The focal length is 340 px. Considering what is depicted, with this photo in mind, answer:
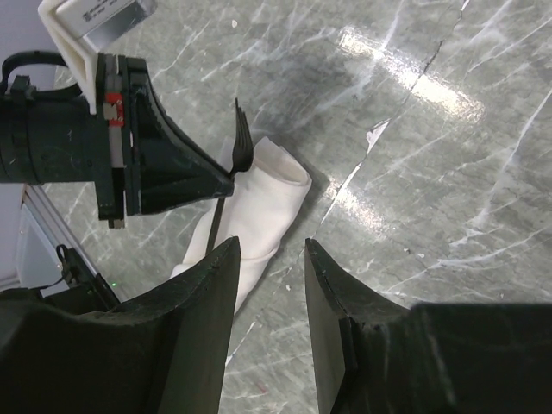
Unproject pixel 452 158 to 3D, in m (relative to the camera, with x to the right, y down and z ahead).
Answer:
(0.116, -0.032, 0.231)

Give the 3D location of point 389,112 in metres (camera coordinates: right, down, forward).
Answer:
(0.079, -0.069, 0.250)

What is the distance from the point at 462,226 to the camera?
0.233 metres

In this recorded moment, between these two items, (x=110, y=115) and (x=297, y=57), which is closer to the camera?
(x=110, y=115)

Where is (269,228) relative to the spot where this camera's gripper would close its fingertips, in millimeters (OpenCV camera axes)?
(-6, 2, 157)

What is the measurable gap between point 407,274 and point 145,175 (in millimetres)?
207

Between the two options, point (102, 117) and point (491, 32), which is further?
point (491, 32)

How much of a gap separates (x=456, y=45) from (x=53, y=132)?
256 mm

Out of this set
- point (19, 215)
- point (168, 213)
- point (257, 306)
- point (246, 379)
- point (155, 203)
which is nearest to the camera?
point (155, 203)

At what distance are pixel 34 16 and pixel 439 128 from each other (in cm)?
59.3

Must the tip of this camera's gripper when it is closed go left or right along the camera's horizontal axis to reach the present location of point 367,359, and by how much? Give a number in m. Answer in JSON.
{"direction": "right", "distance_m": 0.018}

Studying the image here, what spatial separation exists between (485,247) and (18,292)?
0.565m

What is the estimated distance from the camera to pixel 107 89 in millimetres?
184

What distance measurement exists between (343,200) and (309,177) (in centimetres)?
3.5

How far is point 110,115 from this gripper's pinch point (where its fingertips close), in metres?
0.119

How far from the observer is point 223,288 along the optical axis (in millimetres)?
114

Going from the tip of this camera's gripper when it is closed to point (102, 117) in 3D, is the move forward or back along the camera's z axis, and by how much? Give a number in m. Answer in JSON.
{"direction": "forward", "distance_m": 0.038}

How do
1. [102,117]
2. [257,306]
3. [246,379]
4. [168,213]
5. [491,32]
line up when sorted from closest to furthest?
1. [102,117]
2. [491,32]
3. [257,306]
4. [246,379]
5. [168,213]

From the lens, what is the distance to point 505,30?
20.4 centimetres

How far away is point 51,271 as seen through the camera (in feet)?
2.129

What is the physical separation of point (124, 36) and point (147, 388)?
1.535 ft

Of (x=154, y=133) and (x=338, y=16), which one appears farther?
(x=338, y=16)

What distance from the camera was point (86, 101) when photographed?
20.2cm

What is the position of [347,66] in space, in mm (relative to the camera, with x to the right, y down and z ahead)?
(51, -108, 264)

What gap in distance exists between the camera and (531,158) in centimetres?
20.6

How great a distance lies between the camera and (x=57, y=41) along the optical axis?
16.0 cm

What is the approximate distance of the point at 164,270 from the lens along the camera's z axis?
44.1cm
